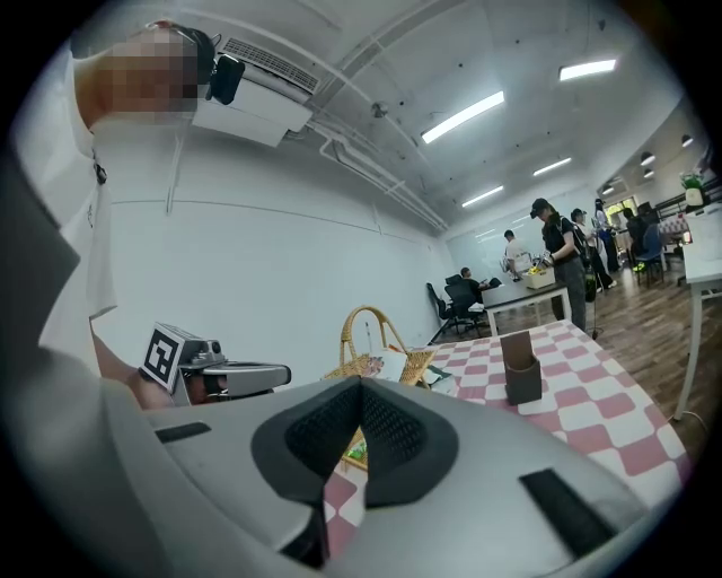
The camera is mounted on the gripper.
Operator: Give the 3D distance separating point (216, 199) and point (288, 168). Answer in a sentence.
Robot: The real-world distance between point (216, 199) and point (288, 168) is approximately 92 cm.
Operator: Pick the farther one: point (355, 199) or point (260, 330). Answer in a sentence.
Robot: Seen from the camera, of point (355, 199) and point (260, 330) the further one is point (355, 199).
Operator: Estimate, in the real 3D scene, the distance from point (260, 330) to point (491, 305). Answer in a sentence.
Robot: Measured in 3D, the distance from point (260, 330) to point (491, 305) is 187 cm.
